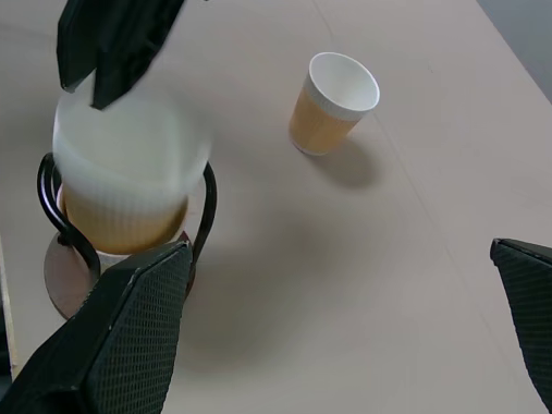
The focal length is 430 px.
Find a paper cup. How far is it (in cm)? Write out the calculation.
Pixel: (356, 89)
Edges: (319, 155), (352, 59)
Size in pixels = √((352 − 319)² + (155 − 59)²) = 102 px
Real size ≈ 10.0 cm
Depth = focal length × real size ÷ size in pixels = 430 × 10.0 ÷ 102 = 42.2 cm
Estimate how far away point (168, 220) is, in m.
0.22
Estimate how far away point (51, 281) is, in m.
0.30
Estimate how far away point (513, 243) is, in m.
0.10
